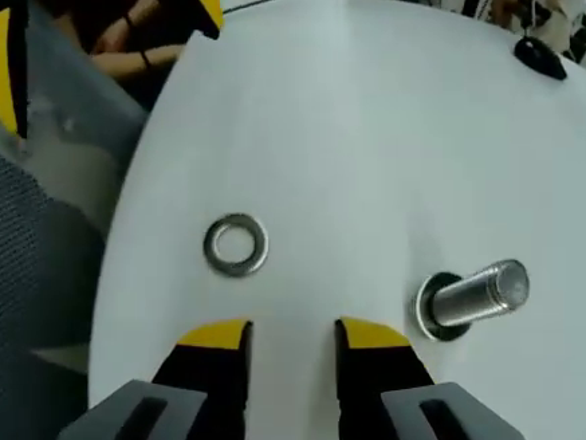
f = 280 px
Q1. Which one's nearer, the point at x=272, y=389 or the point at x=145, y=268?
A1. The point at x=272, y=389.

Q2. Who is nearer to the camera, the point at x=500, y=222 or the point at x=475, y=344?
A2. The point at x=475, y=344.

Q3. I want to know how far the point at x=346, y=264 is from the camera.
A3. Around 14.7 cm.

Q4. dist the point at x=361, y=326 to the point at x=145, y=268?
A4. Around 11.9 cm.

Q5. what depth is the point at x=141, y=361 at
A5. Around 12.4 cm.

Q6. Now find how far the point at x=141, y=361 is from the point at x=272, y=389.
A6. Around 7.1 cm.

